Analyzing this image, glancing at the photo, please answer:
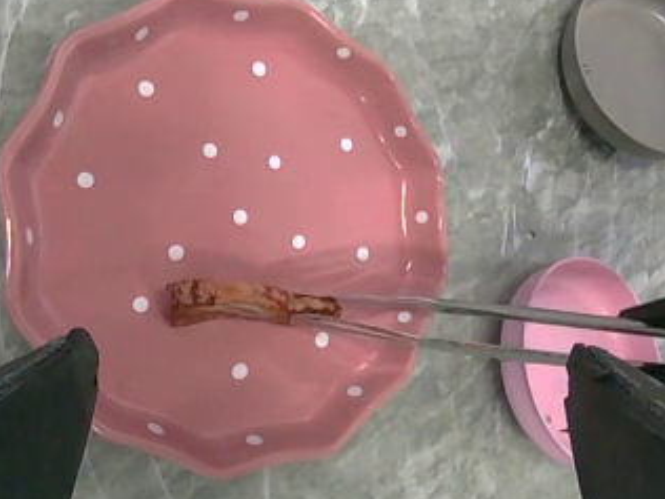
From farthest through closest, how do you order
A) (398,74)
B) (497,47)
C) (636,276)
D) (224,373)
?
(636,276), (497,47), (398,74), (224,373)

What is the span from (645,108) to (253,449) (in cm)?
31.4

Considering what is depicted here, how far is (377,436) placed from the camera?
15.27 inches

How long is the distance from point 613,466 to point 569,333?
337mm

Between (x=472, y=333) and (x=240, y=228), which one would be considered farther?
(x=472, y=333)

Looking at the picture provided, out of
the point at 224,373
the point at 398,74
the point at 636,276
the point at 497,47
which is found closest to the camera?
the point at 224,373

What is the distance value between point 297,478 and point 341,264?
0.097 m

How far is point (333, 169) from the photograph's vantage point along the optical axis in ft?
1.217

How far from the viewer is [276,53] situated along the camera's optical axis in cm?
35.9

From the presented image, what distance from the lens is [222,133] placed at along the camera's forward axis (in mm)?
345

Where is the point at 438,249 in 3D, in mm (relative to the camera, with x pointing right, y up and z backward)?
(50, 0, -383)

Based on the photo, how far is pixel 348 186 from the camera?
374 mm

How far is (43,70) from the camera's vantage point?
31.8cm

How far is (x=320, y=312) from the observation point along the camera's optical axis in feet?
1.164

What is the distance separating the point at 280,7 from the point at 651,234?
280 mm

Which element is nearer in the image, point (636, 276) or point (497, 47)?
point (497, 47)

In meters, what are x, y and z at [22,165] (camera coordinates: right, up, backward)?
(-0.110, 0.030, -0.297)

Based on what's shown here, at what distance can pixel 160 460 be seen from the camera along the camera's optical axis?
33.4 centimetres

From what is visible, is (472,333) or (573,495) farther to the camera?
(573,495)

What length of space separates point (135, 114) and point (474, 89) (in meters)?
0.186

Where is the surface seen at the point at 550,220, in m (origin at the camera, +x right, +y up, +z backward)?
(0.121, 0.016, -0.454)

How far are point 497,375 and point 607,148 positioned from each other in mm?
156

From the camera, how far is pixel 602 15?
0.481 m
